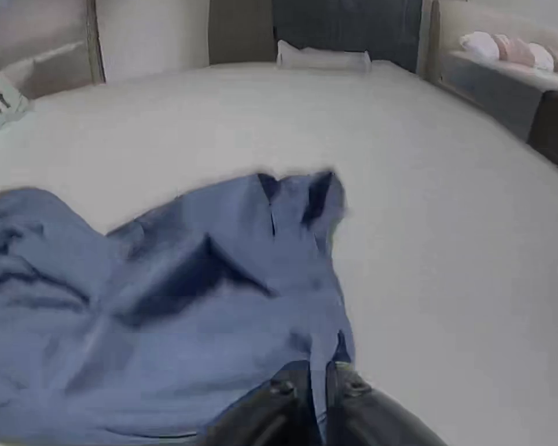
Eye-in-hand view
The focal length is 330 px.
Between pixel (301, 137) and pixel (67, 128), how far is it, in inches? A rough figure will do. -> about 23 in
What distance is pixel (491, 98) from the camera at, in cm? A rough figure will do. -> about 171 cm
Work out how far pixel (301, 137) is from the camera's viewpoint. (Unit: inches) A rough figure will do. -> about 20 in
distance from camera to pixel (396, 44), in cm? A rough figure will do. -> about 250 cm
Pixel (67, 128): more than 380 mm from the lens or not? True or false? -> true
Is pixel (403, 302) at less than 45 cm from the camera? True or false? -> true
